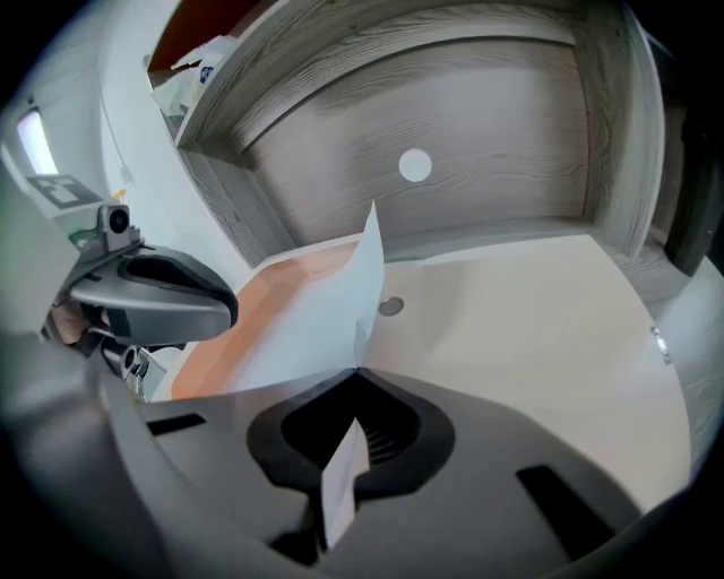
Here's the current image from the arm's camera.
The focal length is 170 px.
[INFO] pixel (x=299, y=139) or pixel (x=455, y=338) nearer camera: pixel (x=455, y=338)
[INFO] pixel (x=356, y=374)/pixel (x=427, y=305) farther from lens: pixel (x=427, y=305)
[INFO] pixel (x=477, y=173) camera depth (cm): 19.9
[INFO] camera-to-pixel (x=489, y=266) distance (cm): 16.7
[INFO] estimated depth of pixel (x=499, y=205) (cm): 21.6
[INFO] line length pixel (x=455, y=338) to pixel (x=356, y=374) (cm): 8.9
